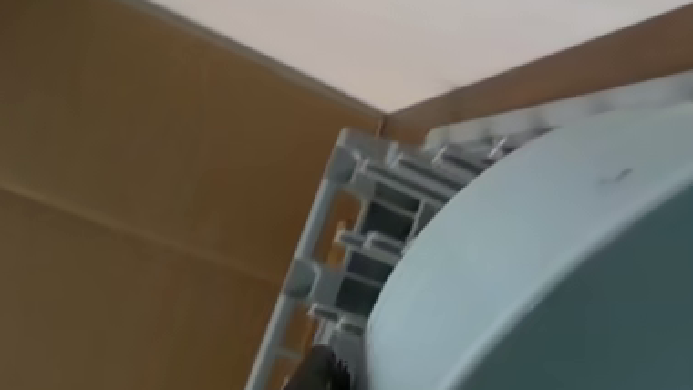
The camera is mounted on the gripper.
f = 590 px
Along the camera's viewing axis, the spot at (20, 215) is 55 cm out.
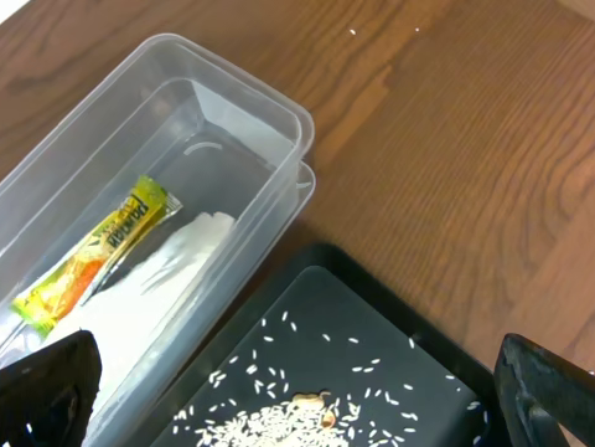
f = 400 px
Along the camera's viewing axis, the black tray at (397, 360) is 29 cm out.
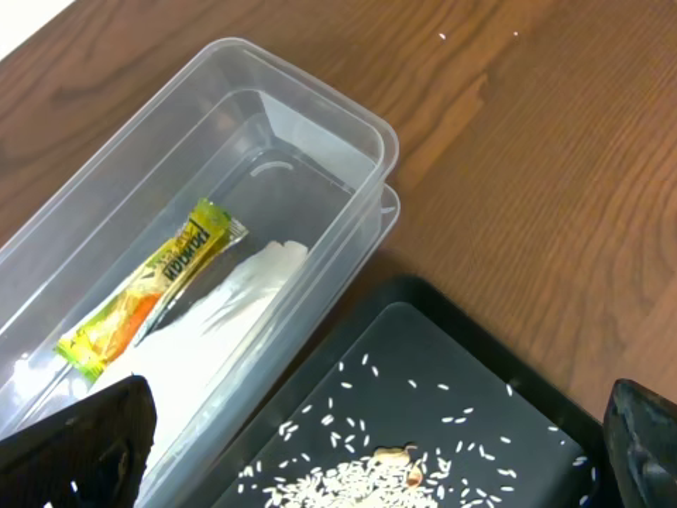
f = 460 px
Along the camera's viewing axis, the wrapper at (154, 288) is 30 cm out.
